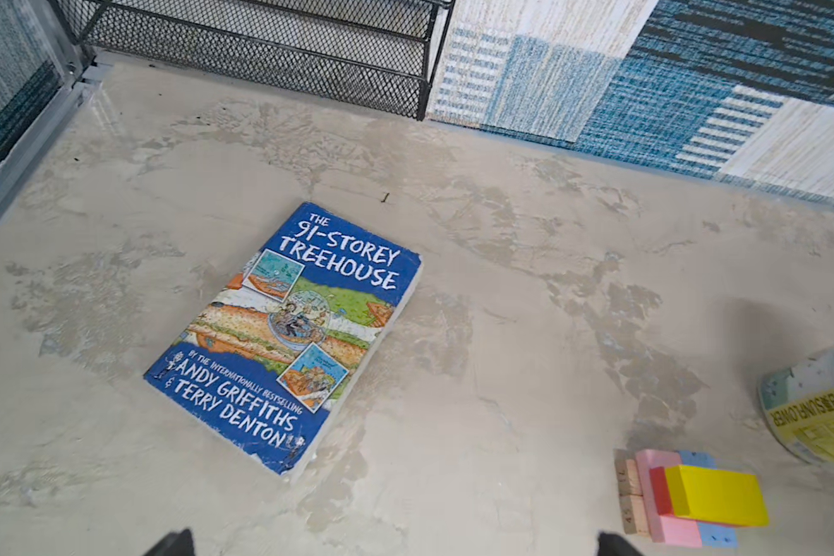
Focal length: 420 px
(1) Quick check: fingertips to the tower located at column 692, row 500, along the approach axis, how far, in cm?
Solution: 12.8 cm
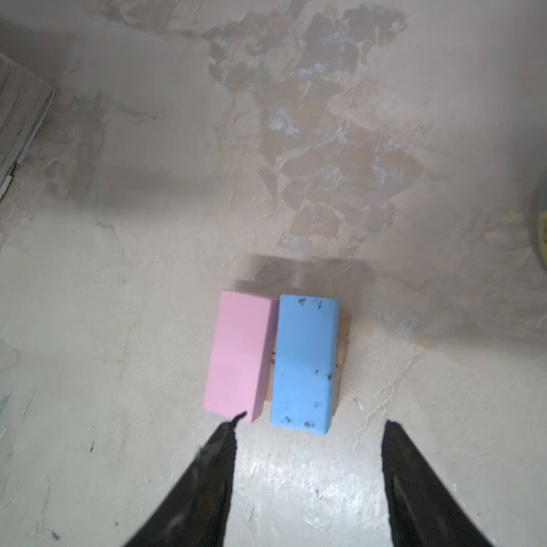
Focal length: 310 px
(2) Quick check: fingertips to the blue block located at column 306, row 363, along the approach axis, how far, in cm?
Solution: 5.4 cm
